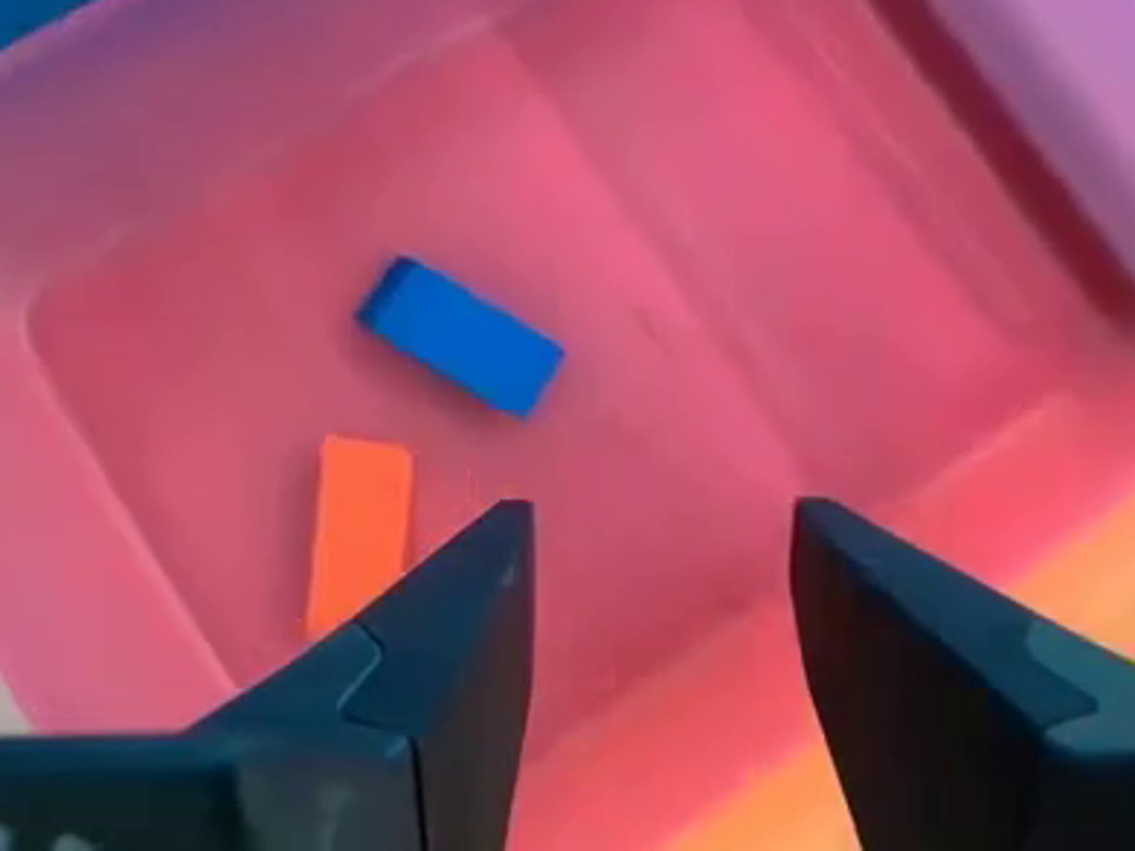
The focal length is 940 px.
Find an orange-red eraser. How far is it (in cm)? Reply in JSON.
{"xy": [361, 521], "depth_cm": 22.3}
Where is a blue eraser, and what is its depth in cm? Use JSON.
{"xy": [462, 329], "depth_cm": 23.0}
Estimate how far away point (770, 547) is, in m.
0.238
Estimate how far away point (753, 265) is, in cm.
25.1
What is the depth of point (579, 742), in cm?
22.7
